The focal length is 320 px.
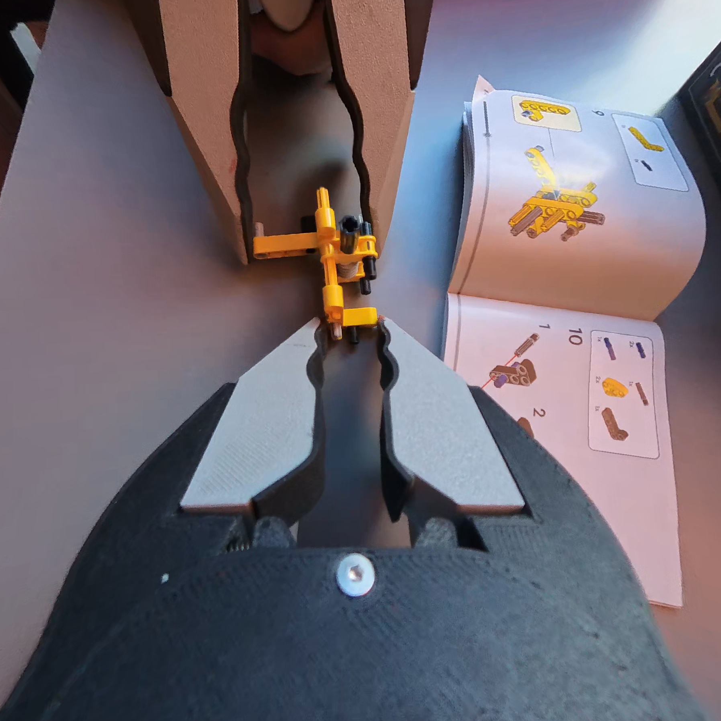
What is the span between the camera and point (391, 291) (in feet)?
0.53

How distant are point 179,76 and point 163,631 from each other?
15.3 centimetres

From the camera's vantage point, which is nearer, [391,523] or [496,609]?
[496,609]

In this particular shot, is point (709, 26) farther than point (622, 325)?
Yes

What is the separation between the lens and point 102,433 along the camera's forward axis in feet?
0.46

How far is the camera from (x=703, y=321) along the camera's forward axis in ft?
0.54

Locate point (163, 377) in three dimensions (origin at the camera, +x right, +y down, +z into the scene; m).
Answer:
(-0.090, 0.007, 0.146)

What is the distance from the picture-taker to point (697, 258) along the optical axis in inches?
5.61

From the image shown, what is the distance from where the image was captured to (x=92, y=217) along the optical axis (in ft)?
0.53

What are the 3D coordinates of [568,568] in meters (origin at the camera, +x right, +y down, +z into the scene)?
(0.035, 0.035, 0.056)

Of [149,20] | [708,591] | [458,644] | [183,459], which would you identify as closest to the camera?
[458,644]

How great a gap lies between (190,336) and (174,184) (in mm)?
87

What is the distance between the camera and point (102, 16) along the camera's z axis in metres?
0.19

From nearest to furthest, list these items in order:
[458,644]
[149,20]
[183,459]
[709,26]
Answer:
[458,644], [183,459], [149,20], [709,26]

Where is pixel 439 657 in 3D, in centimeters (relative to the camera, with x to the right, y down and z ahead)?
(1.0, 3.8, 4.3)

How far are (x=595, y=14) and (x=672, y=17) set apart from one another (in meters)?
0.05

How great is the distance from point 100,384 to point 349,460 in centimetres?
11.7

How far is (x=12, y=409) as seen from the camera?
0.459 ft

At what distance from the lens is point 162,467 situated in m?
0.07

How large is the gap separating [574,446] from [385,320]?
10.1 cm

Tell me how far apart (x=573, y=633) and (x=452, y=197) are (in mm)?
181

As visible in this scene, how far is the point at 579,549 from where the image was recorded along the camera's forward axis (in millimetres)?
59
